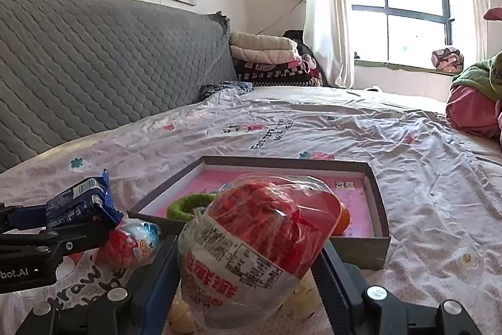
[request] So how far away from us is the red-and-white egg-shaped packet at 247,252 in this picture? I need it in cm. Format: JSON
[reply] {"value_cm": 9.2}
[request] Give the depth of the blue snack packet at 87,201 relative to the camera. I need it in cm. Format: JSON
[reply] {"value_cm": 16.5}
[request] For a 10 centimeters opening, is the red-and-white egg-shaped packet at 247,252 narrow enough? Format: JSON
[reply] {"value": true}
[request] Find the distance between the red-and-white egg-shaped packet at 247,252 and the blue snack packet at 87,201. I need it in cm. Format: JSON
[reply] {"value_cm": 13.4}
